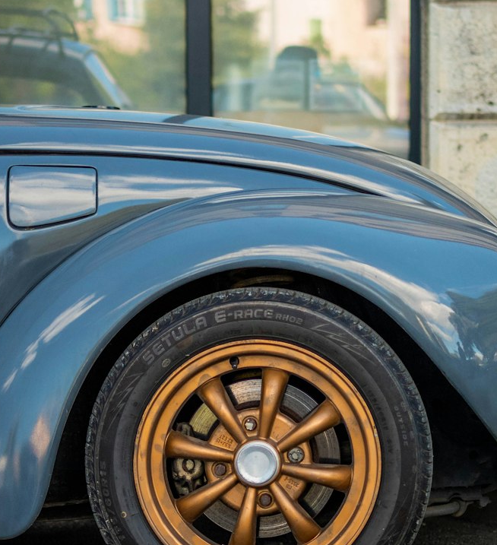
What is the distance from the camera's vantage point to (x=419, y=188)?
280cm

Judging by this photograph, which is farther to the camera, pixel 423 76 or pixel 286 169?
pixel 423 76

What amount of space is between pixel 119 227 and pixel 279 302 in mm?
413

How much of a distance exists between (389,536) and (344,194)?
2.63 feet

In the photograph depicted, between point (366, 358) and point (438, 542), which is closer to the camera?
point (366, 358)

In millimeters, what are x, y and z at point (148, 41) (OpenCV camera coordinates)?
(-583, -1348, 6533)

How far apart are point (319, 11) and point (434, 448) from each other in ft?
14.1

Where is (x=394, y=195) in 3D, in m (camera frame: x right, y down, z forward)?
(0.36, -0.19, 2.75)

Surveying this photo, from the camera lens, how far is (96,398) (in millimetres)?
2620

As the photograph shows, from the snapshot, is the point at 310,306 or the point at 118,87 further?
the point at 118,87

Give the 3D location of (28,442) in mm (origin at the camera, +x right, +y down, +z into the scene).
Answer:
(-482, 373, 2439)

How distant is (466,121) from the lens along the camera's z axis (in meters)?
5.80

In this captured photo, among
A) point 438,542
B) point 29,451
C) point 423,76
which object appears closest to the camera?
point 29,451

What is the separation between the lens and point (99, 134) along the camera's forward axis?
2659 millimetres

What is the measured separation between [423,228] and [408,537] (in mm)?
701

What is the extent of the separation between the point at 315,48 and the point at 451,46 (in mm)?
1028

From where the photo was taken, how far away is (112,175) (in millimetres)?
2614

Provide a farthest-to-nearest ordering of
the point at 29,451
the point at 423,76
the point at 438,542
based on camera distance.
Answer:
the point at 423,76 → the point at 438,542 → the point at 29,451

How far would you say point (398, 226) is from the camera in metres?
2.54

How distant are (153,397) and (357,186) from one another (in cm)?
72

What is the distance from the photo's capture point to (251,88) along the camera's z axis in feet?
21.5

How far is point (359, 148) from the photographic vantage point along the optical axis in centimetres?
296

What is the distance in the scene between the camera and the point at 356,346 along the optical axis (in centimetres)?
245
